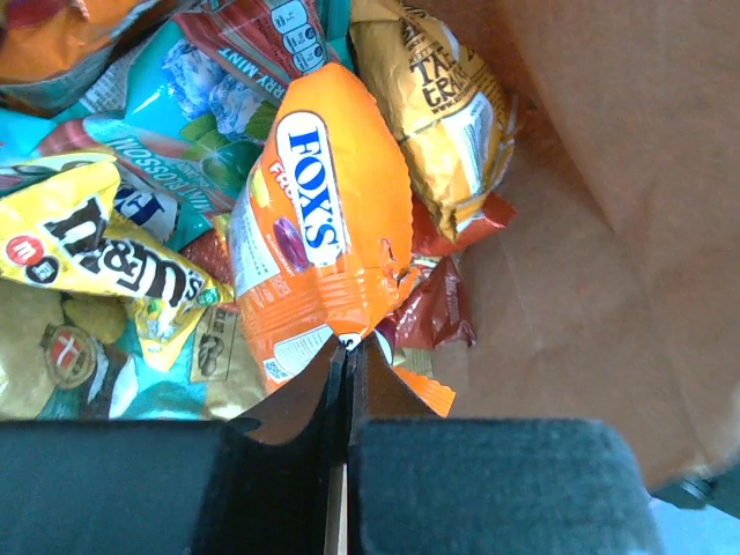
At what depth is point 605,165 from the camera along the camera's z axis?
0.180 metres

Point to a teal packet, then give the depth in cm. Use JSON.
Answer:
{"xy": [174, 117], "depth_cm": 16.7}

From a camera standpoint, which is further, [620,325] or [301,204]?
[620,325]

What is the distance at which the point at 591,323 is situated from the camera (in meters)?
0.206

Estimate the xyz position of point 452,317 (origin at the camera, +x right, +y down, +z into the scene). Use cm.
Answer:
(5.0, 2.1, 28.8)

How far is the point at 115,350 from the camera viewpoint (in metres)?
0.233

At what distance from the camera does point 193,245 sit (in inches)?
9.90

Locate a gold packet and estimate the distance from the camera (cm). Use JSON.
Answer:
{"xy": [445, 110], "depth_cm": 17.4}

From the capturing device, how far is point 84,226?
0.610 ft

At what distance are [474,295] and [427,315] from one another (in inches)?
1.32

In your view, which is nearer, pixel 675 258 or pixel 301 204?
pixel 301 204

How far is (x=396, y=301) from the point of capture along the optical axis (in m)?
0.128

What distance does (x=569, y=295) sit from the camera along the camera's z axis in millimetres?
221

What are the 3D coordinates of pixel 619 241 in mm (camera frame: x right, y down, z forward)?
(109, -19, 200)

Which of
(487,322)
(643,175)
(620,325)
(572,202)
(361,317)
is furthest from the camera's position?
(487,322)

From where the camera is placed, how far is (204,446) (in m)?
0.032

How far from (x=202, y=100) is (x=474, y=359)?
20.5 centimetres

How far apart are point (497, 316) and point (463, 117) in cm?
12.9

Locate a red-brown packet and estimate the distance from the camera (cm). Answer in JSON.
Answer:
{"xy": [437, 306], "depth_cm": 28.7}

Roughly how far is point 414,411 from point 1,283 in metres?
0.203
